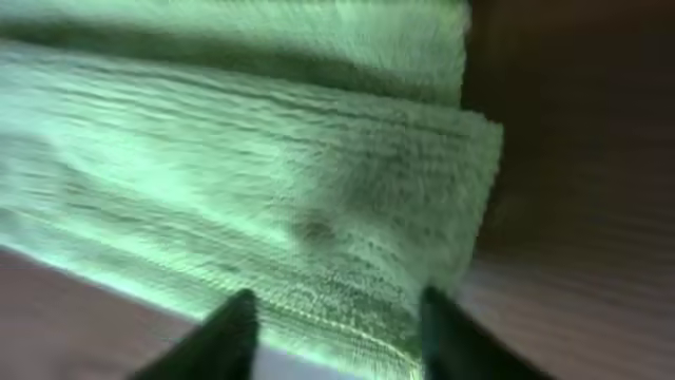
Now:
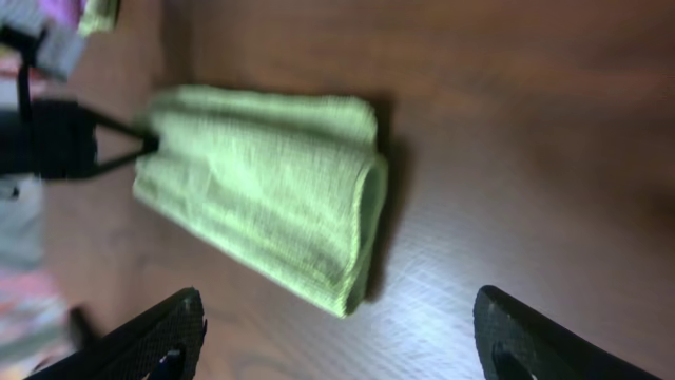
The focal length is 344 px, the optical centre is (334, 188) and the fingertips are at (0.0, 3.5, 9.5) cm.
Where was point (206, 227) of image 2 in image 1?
[71, 257]
